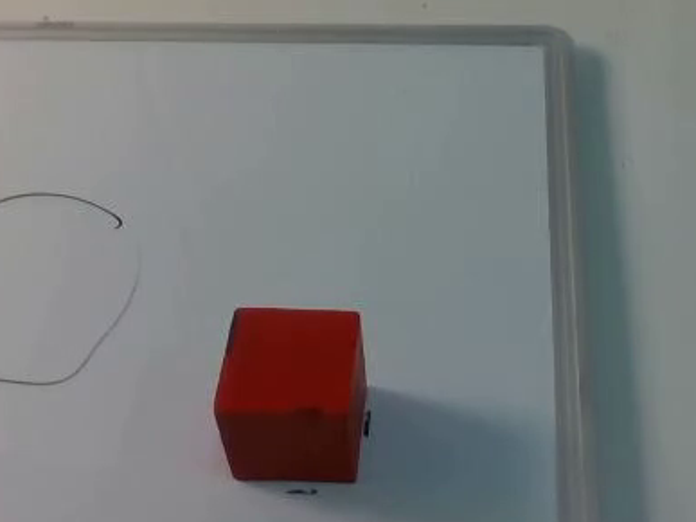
### how far apart pixel 409,272 and pixel 596,180
(in m)
0.116 meters

### Give me the depth of pixel 409,272. (in m)
0.506 meters

### Looking at this photo, what's the depth of pixel 304,494 (m)?
0.428 meters

### Which is at a greater distance from the camera, pixel 596,180 or pixel 76,384?
pixel 596,180

### Has pixel 173,17 got more than 1.3 meters of space between it and the camera?
no

